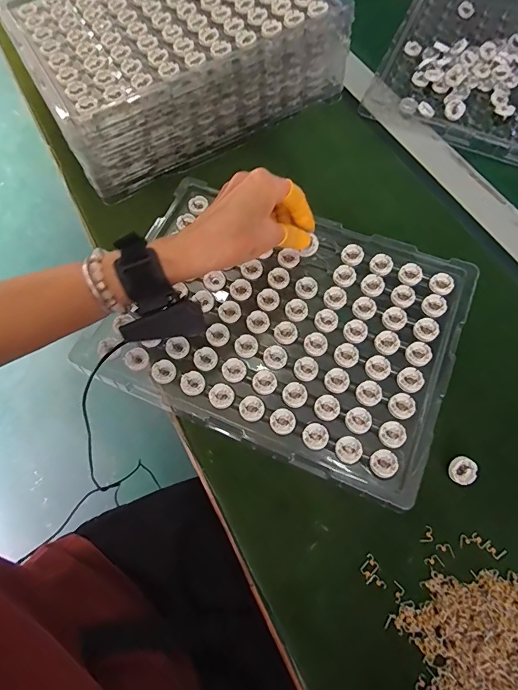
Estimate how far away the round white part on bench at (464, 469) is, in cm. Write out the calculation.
Endpoints: (447, 471), (478, 471)
Real size ~ 2.7 cm
Size in the image = 478 - 447 = 31 px
Focal length ~ 400 px
Distance from the camera = focal length * real size / size in the image = 400 * 2.7 / 31 = 34.8 cm
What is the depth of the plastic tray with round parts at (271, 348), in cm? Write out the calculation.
Endpoints: (102, 367), (415, 502)
Real size ~ 34.6 cm
Size in the image = sqrt((415 - 102)**2 + (502 - 367)**2) = 341 px
Distance from the camera = focal length * real size / size in the image = 400 * 34.6 / 341 = 40.6 cm
